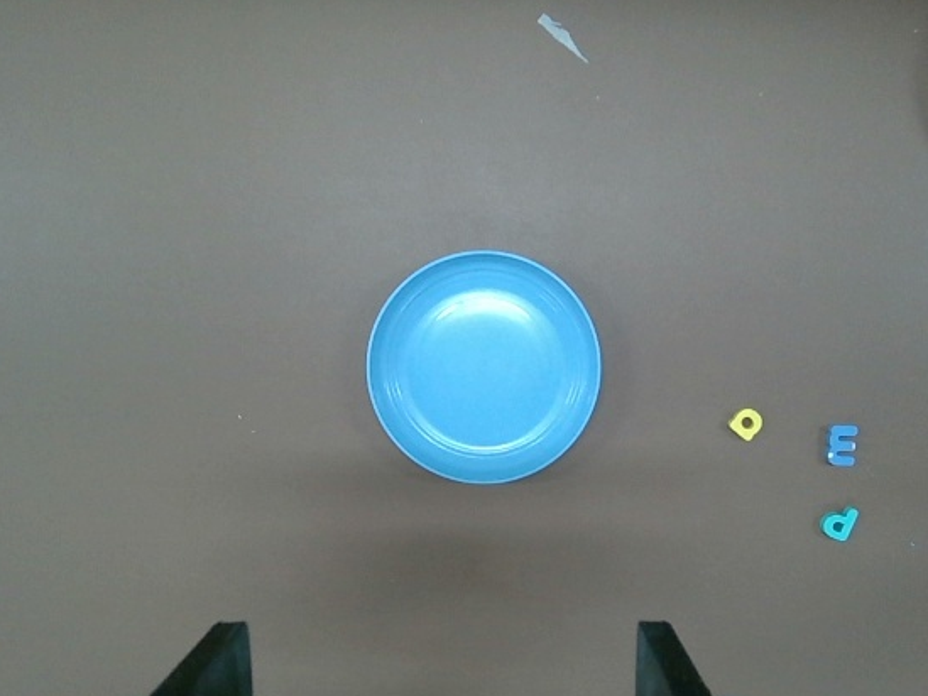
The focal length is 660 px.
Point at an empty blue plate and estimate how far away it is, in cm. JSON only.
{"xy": [482, 365], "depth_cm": 57.1}
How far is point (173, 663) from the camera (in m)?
0.609
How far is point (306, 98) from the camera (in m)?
0.554
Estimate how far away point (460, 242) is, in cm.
56.6
